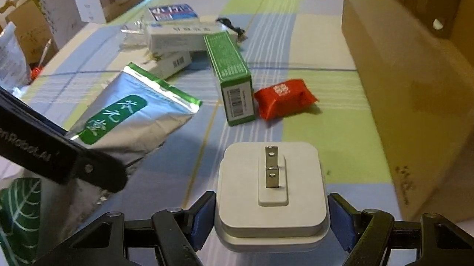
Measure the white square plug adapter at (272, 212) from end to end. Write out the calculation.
Actual size ≈ 5.2 cm
Endpoints: (272, 142), (272, 252)
Size in the image = 252 - 142 = 110 px
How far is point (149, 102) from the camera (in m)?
0.19
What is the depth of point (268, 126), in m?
0.28
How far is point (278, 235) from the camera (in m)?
0.12
